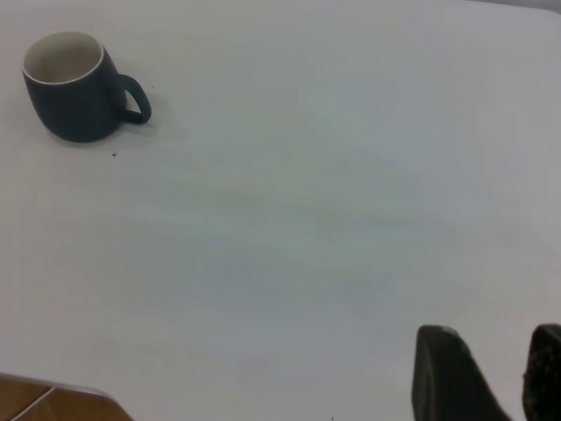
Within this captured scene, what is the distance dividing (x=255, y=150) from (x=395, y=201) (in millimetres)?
154

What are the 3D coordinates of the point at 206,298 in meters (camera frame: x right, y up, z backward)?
(-0.067, -0.080, -0.489)

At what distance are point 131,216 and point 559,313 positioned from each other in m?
0.403

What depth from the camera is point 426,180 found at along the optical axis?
55.8 centimetres

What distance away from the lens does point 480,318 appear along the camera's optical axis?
48.2cm

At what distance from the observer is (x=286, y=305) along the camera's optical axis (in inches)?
19.16

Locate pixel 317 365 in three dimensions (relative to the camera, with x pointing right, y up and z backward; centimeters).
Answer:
(3.1, -13.0, -45.9)

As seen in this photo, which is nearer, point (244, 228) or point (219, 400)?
point (219, 400)

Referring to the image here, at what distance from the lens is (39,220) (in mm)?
530

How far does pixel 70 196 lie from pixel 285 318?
0.249 m

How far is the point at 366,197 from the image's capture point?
1.795 ft

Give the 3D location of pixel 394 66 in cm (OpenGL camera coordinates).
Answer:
(13.3, 16.8, -64.2)

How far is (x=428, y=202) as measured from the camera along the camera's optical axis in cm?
54.4

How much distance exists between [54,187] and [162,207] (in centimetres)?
11.3

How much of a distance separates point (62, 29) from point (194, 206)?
0.309 m

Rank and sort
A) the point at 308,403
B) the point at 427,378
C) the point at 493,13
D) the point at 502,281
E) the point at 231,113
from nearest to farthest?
1. the point at 427,378
2. the point at 308,403
3. the point at 502,281
4. the point at 231,113
5. the point at 493,13

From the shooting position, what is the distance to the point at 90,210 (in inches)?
21.17

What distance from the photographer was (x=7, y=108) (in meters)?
0.604

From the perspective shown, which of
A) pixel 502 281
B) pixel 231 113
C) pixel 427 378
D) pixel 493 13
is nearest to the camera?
pixel 427 378

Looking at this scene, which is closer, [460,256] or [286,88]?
[460,256]

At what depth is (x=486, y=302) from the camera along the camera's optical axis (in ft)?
1.605

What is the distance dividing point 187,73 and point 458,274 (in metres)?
0.371

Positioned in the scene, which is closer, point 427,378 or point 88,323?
point 427,378
